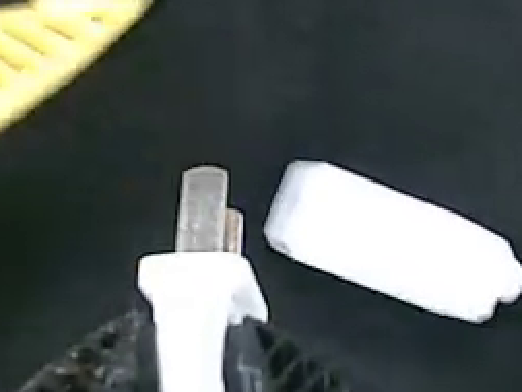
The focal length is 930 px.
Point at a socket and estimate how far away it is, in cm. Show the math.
Location: (397, 242)
Opposite edges: (275, 198), (520, 292)
Size in the image = √((520 − 275)² + (292 − 198)²) = 262 px
Physical size ≈ 5.7 cm
Depth = focal length × physical size / size in the image = 930 × 5.7 / 262 = 20.2 cm
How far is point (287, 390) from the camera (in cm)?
11.4
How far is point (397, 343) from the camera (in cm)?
22.5
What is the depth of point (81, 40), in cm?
12.5
